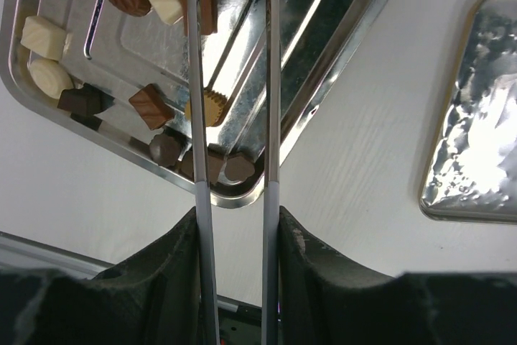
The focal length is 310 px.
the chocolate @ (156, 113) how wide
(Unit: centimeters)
2.2 centimeters
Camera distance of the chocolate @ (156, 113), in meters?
0.259 meters
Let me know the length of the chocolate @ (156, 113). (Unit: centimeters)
3.3 centimeters
